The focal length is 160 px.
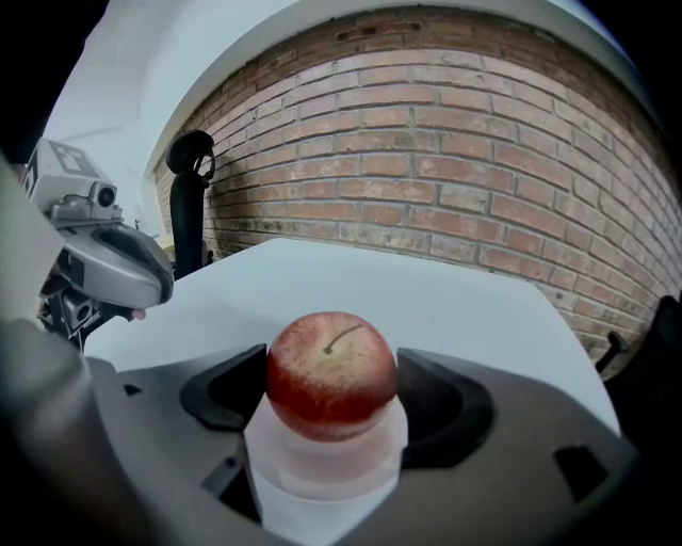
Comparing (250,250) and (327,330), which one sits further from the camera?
(250,250)

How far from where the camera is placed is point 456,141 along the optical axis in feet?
0.729

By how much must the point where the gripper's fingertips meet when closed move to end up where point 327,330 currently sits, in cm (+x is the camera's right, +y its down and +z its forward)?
(0.1, -2.2, -2.4)

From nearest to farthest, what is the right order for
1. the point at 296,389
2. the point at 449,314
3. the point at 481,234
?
the point at 296,389
the point at 449,314
the point at 481,234

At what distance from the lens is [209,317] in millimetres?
189

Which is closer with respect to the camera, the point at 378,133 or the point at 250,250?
the point at 378,133

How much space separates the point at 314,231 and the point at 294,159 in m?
0.210

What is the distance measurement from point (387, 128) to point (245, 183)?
0.481 metres

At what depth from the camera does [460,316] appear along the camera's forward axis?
189 millimetres

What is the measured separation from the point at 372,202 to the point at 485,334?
0.328m

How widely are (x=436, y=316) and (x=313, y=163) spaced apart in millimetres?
423

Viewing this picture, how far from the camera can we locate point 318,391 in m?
0.063

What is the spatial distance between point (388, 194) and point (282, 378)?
14.53 inches

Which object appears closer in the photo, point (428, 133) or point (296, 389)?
point (296, 389)

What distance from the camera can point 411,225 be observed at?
33.6 centimetres

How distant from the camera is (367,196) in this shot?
35.0 cm

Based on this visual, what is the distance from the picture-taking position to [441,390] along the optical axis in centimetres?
5.1

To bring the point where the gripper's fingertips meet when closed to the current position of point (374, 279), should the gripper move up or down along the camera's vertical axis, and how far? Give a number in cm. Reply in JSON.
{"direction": "up", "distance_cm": 4.0}

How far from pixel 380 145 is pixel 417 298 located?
12.49 inches

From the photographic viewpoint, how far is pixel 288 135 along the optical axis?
1.152ft

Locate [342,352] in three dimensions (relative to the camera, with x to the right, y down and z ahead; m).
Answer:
(0.001, 0.039, 0.073)

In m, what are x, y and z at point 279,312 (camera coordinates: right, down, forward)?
(-0.081, 0.055, 0.206)

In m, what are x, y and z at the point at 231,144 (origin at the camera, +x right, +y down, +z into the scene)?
(-0.395, -0.468, 0.430)

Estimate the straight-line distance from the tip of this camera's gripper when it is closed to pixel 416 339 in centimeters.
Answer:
11.2

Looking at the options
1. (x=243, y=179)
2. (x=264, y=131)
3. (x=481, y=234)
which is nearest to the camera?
(x=481, y=234)

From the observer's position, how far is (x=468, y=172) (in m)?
0.239

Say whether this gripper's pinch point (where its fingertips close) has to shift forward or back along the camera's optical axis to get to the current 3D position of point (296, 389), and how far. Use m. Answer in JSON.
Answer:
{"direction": "back", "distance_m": 0.042}
